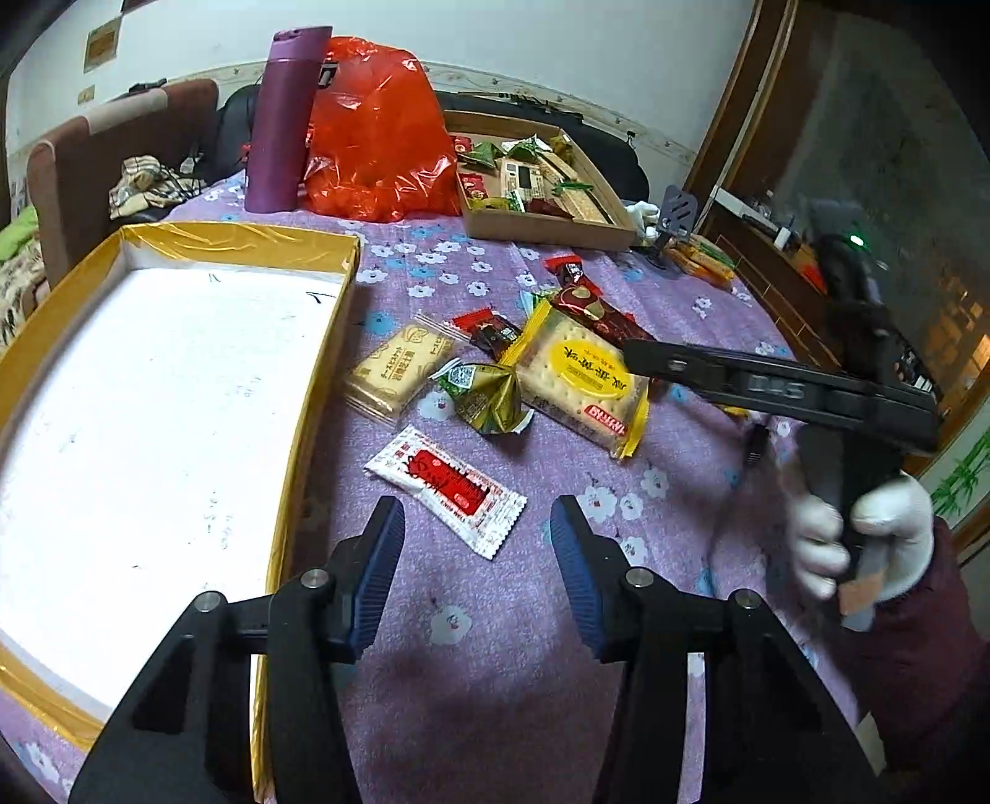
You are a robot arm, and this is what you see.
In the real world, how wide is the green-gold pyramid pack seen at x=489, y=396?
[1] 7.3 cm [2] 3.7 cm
2
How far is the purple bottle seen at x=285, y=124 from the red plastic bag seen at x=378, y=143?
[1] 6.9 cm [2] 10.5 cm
2
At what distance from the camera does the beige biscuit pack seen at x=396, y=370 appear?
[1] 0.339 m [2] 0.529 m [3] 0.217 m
3
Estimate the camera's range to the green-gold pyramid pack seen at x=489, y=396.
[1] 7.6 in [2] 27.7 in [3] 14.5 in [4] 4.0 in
1
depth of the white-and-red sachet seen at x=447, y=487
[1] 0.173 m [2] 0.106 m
1
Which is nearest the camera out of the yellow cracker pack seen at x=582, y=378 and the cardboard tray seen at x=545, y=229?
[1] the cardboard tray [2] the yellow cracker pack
2
